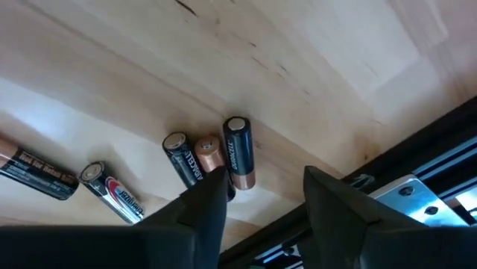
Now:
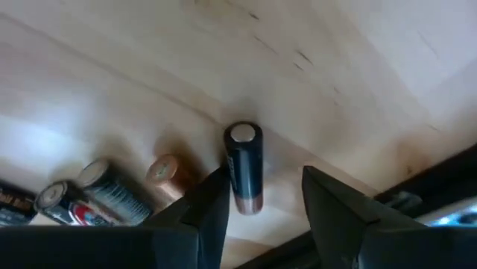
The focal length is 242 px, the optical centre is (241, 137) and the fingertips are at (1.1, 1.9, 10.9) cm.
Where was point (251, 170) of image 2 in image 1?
[244, 153]
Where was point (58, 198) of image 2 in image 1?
[98, 173]
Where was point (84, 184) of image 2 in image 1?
[115, 163]
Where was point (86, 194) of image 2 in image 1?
[118, 171]
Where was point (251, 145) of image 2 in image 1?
[243, 133]
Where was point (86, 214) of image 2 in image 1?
[116, 189]
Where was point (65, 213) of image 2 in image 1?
[102, 186]
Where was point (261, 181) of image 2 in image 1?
[253, 159]
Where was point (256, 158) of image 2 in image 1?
[247, 143]
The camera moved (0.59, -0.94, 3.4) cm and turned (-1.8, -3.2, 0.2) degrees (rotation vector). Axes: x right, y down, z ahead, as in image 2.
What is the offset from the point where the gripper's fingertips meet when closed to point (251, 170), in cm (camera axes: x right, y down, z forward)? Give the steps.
Same point in image 1: (244, 153)
Lens distortion: small
Without the rotation = (244, 153) rotated by (1.8, 3.2, -0.2) degrees = (258, 145)
Shift in y = 145 - 170 = -25 px
Pixels from centre = 145 - 137 = 8 px
Depth = (focal length * move down - pixels from centre * move ahead) / shift = (242 * (-0.94) - 8 * 3.4) / (-25) = (-227.48 - 27.2) / (-25) = -254.68 / (-25) = 10.2 cm
Right of the camera = (x - centre x) * depth / focal length = (251 - 241) * 10.2 / 242 = 0.4 cm
Down from the camera = (y - centre y) * depth / focal length = (170 - 137) * 10.2 / 242 = 1.4 cm
Offset = (right, down, depth) - fingertips = (0.4, 1.4, 10.2) - (1.1, 1.9, 10.9) = (-0.7, -0.5, -0.7) cm
If I closed now, would that point be between the fingertips? yes
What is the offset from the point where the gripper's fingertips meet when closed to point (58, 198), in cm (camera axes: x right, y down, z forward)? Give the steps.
Same point in image 1: (98, 173)
Lens distortion: small
Without the rotation = (98, 173) rotated by (1.8, 3.2, -0.2) degrees = (116, 165)
Shift in x = 116 - 58 = 58 px
Pixels from centre = 116 - 241 = -125 px
Depth = (focal length * move right - pixels from centre * move ahead) / shift = (242 * 0.59 - (-125) * 3.4) / 58 = (142.78 - (-425)) / 58 = 567.78 / 58 = 9.8 cm
Right of the camera = (x - centre x) * depth / focal length = (58 - 241) * 9.8 / 242 = -7.4 cm
Down from the camera = (y - centre y) * depth / focal length = (198 - 137) * 9.8 / 242 = 2.5 cm
Offset = (right, down, depth) - fingertips = (-7.4, 2.5, 9.8) - (1.1, 1.9, 10.9) = (-8.5, 0.6, -1.1) cm
If I closed now, would that point be between the fingertips? no
